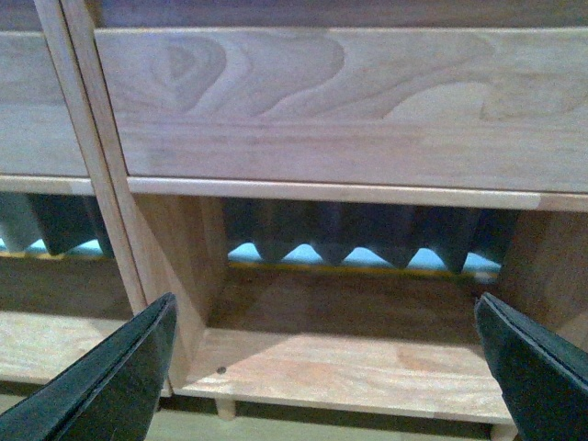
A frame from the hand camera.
(1) Which of pixel (197, 299) and pixel (233, 164) is the camera farther from? Reply in plain English.
Solution: That would be pixel (197, 299).
(2) How far does pixel (467, 158) lie from the point of view of this shot? Reply in plain English.
Solution: Close to 0.321 metres.
(3) How far from the camera would you say pixel (246, 242) is? Reply in plain English.
Solution: About 0.786 metres.
